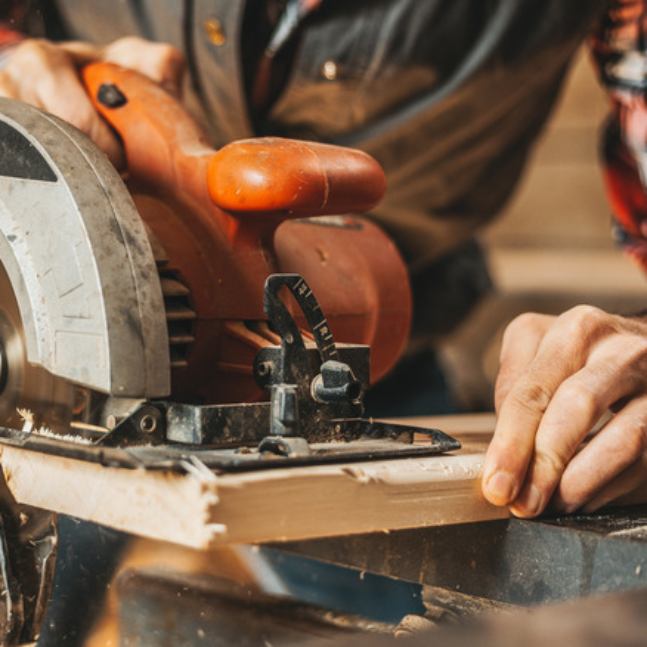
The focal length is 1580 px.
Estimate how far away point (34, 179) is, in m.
0.72
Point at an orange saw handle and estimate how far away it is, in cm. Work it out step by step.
Position in the image: (238, 161)
Edge pixels: (90, 96), (374, 206)
Apparent size = √((374 − 90)² + (206 − 96)²) = 305 px
True size ≈ 14.1 cm
Distance = focal length × true size / apparent size = 1580 × 14.1 / 305 = 73.0 cm
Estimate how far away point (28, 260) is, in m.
0.71
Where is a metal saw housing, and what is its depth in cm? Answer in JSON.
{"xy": [25, 228], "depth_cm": 71.8}
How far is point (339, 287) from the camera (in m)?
0.83
